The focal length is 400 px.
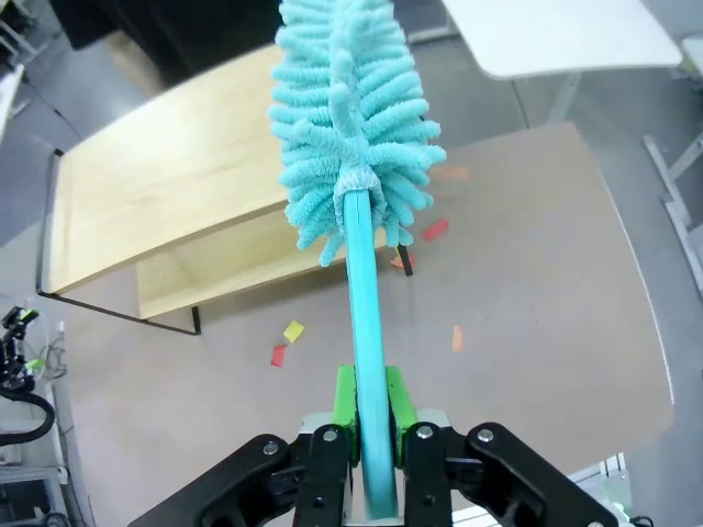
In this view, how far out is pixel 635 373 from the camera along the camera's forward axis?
19.17 inches

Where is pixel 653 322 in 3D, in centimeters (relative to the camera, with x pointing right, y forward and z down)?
(49.7, 49.5, 7.5)

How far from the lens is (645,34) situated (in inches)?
24.60

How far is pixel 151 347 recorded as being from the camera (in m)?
0.775

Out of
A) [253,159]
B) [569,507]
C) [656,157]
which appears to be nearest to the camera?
[569,507]

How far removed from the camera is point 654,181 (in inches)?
47.86

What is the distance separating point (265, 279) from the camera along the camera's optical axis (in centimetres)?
54.3

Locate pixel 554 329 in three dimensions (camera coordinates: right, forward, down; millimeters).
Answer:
(327, 549, 84)

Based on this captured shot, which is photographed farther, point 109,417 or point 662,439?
point 109,417

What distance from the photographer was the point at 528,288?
57.8 cm

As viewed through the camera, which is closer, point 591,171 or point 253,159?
point 253,159

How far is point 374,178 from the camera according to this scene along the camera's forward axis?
13.2cm

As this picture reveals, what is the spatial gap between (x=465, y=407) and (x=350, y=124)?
0.536 m

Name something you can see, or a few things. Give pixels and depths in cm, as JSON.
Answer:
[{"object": "shelf", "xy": [166, 187], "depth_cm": 41.1}, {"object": "fluffy turquoise microfibre duster", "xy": [354, 144], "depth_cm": 13.2}]

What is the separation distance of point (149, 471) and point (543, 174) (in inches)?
37.43

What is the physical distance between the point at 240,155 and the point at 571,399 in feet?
1.838

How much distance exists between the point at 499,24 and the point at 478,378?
769 mm

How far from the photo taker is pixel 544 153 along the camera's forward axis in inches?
24.45
